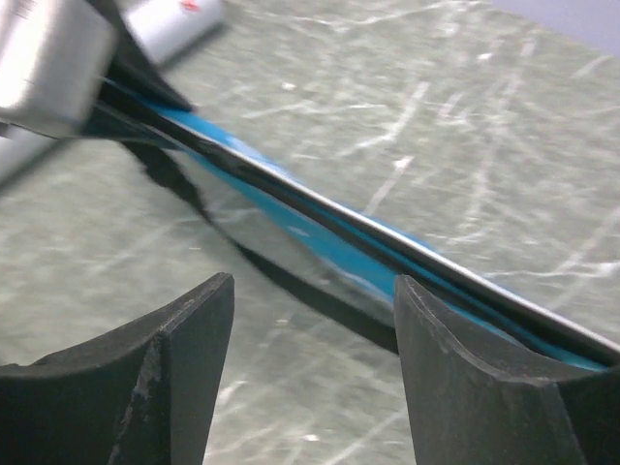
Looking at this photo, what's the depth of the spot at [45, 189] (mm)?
Approx. 498 millimetres.
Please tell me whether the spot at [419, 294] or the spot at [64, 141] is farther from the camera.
The spot at [64, 141].
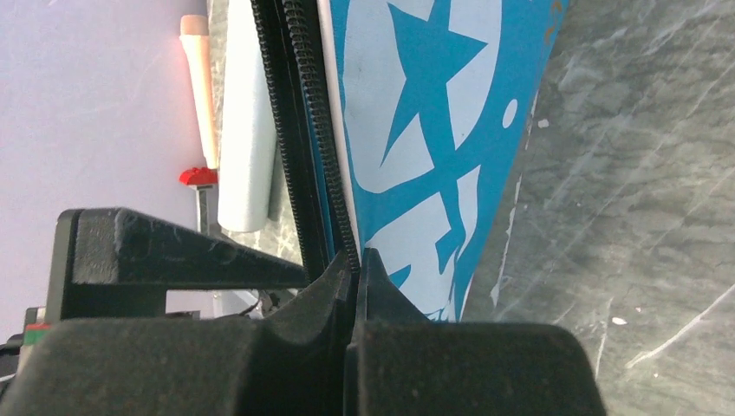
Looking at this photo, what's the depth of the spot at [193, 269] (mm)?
Approx. 128 millimetres.
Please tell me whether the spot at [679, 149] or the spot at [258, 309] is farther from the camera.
The spot at [258, 309].
